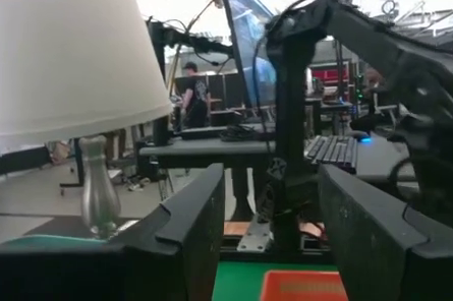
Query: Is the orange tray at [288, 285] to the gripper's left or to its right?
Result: Right
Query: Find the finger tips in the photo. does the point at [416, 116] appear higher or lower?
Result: Higher
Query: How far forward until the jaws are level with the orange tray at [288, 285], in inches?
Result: 9.7in
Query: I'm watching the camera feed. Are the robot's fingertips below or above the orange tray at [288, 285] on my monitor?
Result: Above
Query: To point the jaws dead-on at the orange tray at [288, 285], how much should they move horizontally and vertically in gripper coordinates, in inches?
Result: Right: 2.0in and down: 12.1in
